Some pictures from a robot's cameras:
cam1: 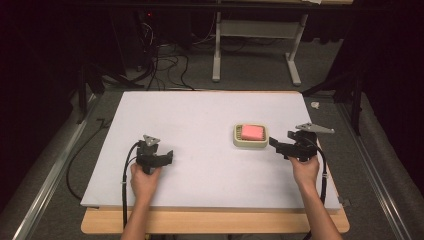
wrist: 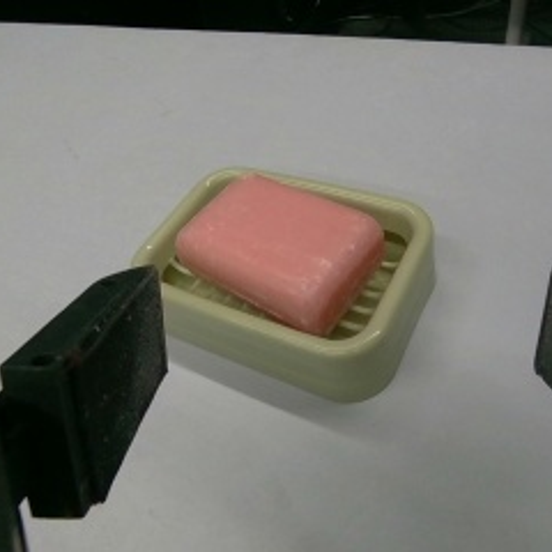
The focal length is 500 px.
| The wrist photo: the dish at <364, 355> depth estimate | 178 millimetres |
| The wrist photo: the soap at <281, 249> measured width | 53 millimetres |
